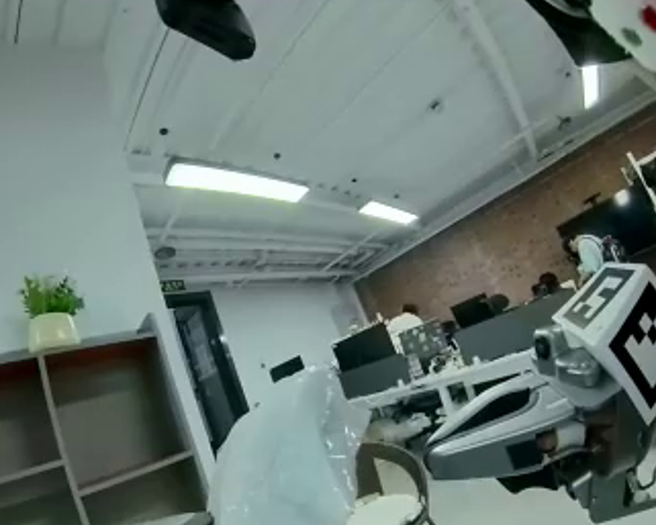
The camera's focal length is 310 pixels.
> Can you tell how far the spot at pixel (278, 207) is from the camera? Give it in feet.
11.3
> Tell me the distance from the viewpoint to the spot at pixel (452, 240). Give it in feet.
17.4
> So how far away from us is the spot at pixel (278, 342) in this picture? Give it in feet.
14.1
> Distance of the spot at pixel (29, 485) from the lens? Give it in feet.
1.0
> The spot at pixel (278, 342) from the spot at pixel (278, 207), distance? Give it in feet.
6.4
